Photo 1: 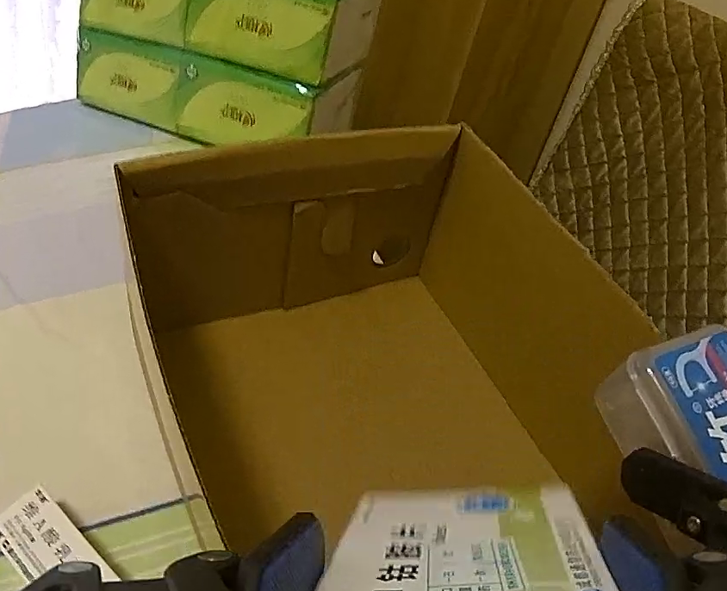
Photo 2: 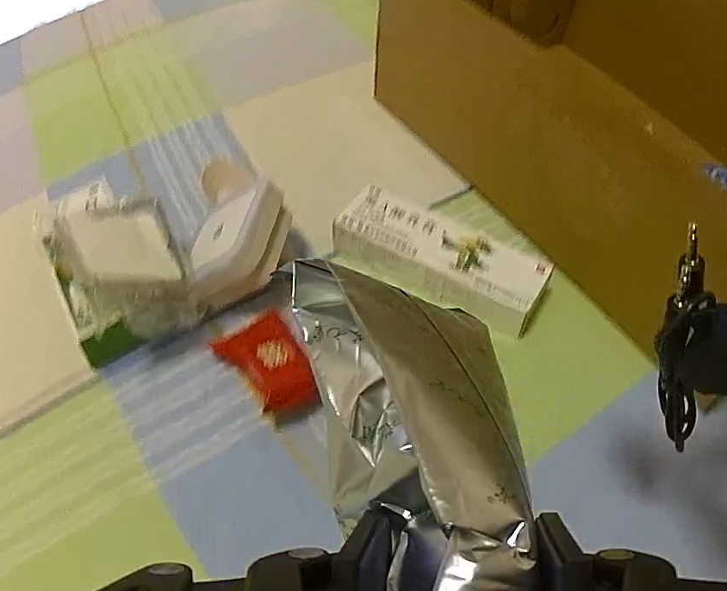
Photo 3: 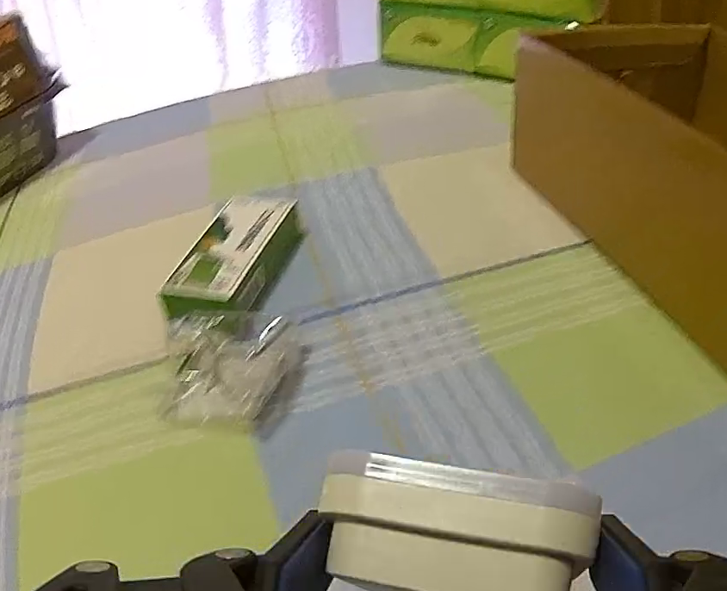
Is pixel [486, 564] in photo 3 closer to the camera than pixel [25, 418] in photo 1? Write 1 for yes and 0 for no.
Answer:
1
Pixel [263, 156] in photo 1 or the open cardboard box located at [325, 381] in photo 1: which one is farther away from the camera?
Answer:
open cardboard box located at [325, 381] in photo 1
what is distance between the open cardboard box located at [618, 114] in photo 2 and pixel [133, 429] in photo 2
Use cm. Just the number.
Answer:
29.4
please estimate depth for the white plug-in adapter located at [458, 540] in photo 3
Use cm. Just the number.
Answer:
12.2
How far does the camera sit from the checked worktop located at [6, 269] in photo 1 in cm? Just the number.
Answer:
41.9
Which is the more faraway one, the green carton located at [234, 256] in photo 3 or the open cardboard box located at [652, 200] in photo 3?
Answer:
green carton
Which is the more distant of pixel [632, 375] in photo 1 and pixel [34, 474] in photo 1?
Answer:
pixel [34, 474] in photo 1
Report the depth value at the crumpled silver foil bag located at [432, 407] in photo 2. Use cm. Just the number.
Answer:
13.2
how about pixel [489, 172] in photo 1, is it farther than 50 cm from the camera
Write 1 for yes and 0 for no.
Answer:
0
